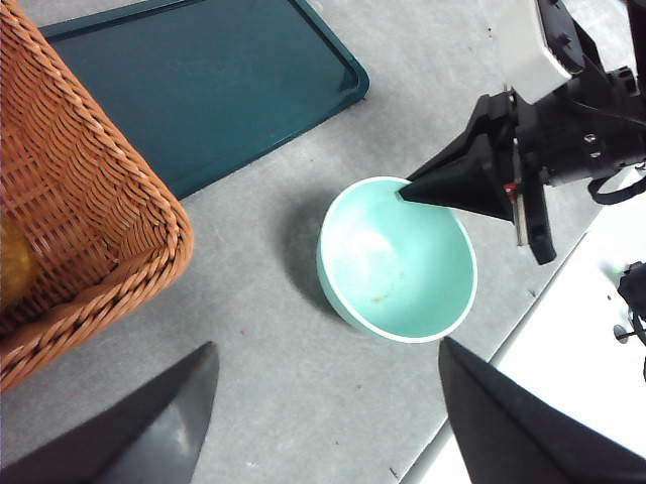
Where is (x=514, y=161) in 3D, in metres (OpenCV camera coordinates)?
(0.115, -0.051, 0.288)

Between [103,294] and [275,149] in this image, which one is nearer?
[103,294]

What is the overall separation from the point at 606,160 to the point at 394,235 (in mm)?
161

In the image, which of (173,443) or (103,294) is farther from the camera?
(103,294)

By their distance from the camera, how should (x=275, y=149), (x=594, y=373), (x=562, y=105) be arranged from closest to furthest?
1. (x=562, y=105)
2. (x=275, y=149)
3. (x=594, y=373)

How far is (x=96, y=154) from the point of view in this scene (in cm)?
26.9

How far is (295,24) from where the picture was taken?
44.9 cm

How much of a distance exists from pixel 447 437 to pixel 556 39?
274mm

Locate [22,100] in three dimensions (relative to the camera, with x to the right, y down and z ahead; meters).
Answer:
(-0.190, -0.088, 0.284)

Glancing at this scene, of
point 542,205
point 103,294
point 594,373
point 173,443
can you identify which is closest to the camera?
point 173,443

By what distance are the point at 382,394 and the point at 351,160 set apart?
201 mm

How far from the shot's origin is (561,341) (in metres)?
0.43

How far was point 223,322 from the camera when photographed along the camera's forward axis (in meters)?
0.31

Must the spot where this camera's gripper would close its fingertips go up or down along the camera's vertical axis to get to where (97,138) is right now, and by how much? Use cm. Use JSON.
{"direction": "up", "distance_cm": 8.9}

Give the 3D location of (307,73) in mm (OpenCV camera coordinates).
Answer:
(-22, -159, 429)

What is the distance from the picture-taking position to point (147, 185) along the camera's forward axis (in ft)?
0.85

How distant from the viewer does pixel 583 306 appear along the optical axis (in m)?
0.46

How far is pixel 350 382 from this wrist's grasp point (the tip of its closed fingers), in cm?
21.9

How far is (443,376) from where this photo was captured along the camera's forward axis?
118 millimetres

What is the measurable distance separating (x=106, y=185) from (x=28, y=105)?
0.07 metres

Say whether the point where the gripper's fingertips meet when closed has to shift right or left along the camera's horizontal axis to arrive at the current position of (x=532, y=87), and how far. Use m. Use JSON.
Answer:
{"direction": "right", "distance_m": 0.098}

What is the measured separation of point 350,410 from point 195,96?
270 mm

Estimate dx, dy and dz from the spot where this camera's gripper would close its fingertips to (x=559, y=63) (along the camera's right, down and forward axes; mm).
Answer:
(104, -112, 88)

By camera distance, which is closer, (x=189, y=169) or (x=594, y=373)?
(x=189, y=169)

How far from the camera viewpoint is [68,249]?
0.925 feet

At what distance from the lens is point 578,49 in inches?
8.83

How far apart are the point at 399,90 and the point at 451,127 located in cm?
6.8
